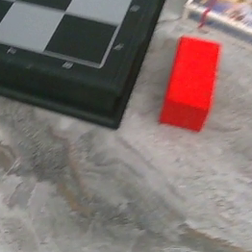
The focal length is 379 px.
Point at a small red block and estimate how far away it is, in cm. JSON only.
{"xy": [190, 82], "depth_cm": 24.7}
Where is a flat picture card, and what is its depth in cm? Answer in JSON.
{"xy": [251, 6], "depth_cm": 30.3}
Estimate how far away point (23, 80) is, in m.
0.25
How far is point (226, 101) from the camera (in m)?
0.28
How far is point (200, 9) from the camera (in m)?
0.30
